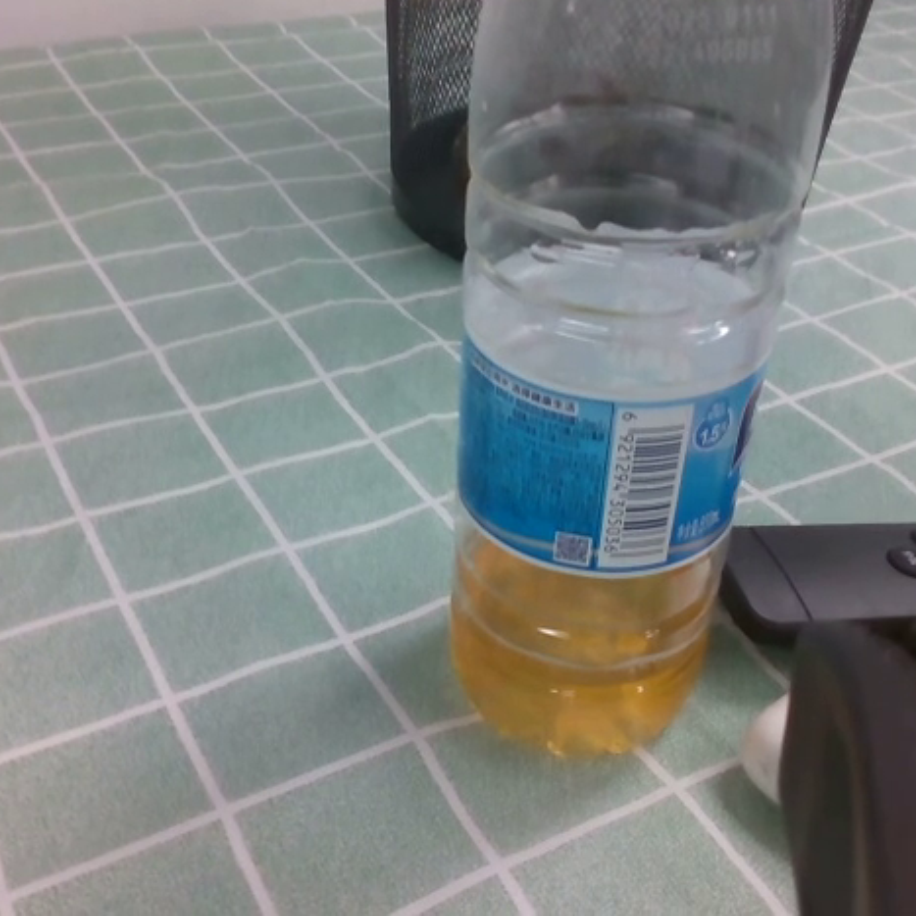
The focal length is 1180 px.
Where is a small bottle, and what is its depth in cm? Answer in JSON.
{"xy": [646, 106], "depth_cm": 19.8}
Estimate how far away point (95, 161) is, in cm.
55.1
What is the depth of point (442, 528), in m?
0.35
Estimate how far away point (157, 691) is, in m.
0.29
